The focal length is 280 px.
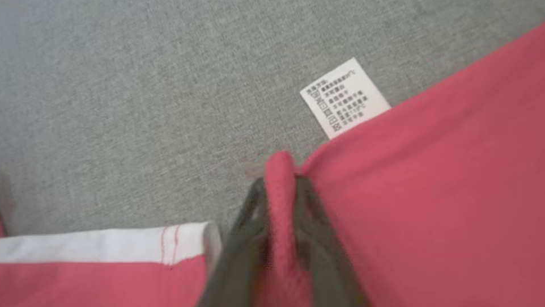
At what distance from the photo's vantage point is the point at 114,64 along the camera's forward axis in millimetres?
138

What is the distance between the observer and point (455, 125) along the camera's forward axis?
9.8 cm

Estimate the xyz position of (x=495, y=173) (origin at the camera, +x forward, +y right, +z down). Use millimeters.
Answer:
(90, 76, 7)

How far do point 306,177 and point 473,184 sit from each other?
5.7 centimetres

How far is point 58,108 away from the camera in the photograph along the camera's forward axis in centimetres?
14.0

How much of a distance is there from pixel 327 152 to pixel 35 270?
0.392 ft

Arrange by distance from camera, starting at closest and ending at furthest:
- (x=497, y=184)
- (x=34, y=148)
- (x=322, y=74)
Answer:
(x=497, y=184), (x=322, y=74), (x=34, y=148)

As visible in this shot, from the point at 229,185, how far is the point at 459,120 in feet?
0.292

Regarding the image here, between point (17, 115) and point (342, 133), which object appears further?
point (17, 115)

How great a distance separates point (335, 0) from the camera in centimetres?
12.0

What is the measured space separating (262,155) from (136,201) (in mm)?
57

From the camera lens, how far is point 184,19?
0.445 ft

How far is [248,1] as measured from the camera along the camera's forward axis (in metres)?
0.130

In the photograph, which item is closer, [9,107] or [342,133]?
[342,133]

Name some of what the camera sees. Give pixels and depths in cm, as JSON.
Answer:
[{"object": "care label", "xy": [343, 97], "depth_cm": 10.8}]

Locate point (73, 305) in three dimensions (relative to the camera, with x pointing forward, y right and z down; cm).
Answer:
(10.0, -7.3, 5.6)

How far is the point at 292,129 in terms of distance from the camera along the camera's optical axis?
0.110 meters

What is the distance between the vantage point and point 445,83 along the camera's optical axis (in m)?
0.101
